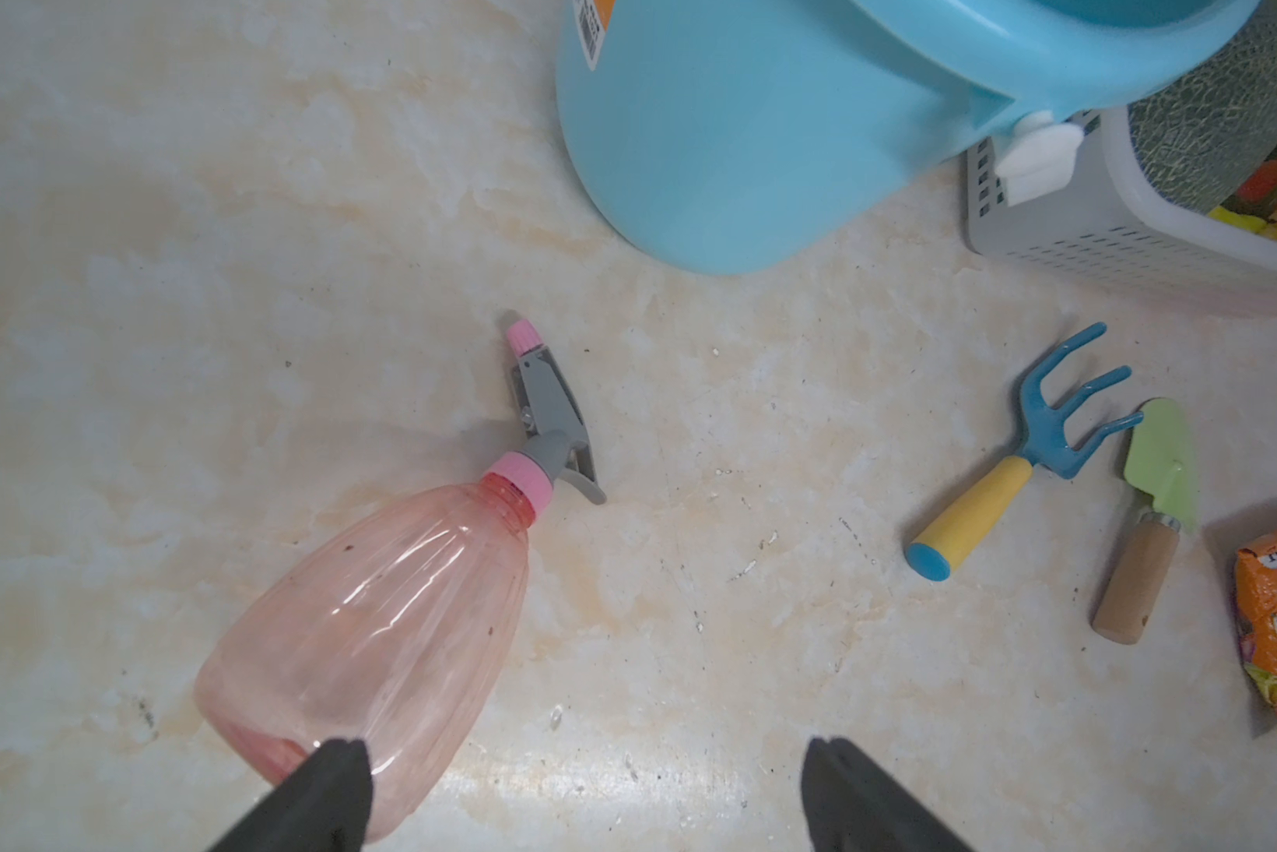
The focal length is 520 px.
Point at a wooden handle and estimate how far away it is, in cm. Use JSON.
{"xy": [1138, 582], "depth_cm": 33.4}
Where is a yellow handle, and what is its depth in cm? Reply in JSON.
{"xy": [1002, 484], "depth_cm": 31.6}
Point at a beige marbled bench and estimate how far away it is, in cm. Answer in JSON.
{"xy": [50, 286], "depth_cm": 21.4}
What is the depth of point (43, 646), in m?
0.203
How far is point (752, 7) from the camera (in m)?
0.136
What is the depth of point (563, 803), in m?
0.248
